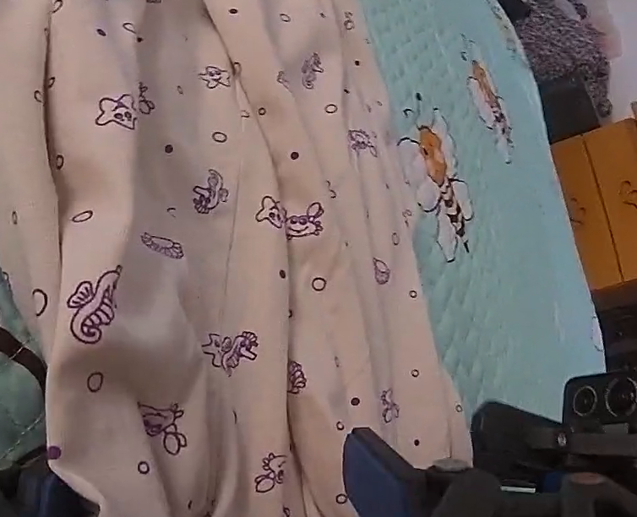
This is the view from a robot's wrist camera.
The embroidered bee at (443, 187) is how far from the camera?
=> about 0.424 meters
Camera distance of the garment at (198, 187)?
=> about 0.189 meters
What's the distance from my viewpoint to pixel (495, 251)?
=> about 0.503 meters
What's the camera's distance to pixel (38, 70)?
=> about 0.140 meters
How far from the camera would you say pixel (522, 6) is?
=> about 1.807 meters
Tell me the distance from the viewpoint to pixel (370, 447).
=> about 0.126 meters
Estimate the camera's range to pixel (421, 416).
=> about 0.255 meters
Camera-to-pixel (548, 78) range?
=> about 1.709 meters
